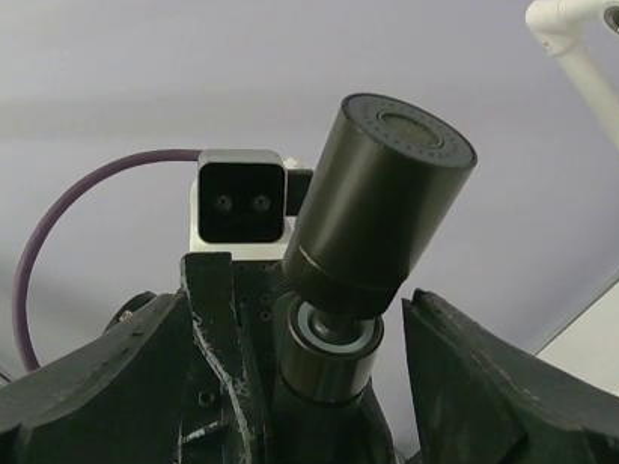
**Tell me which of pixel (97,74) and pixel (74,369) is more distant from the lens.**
Depth comparison of pixel (97,74) and pixel (74,369): the farther is pixel (97,74).

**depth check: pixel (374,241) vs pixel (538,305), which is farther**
Of pixel (374,241) and pixel (538,305), the one sitting further away is pixel (538,305).

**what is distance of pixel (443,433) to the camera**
The distance between the lens and pixel (443,433) is 11.0 centimeters.

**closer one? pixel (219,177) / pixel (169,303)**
Between pixel (219,177) and pixel (169,303), the one closer to the camera is pixel (169,303).

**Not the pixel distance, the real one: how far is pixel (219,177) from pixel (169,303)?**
The distance separating pixel (219,177) and pixel (169,303) is roughly 14.8 centimeters.

